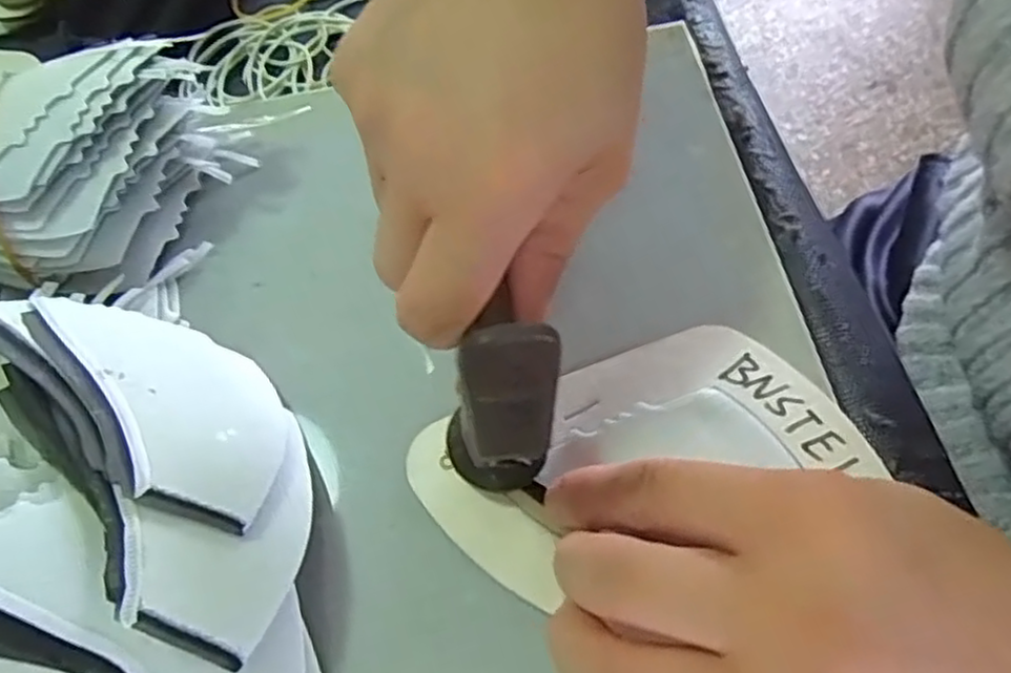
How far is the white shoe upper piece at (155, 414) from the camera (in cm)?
23.3
